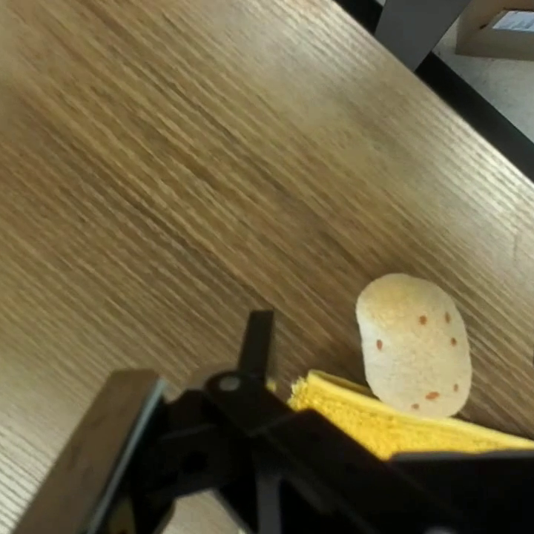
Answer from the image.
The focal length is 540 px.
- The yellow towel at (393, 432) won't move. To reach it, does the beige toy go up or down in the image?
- Down.
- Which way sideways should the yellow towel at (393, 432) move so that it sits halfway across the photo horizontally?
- Left.
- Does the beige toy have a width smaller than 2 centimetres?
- No.
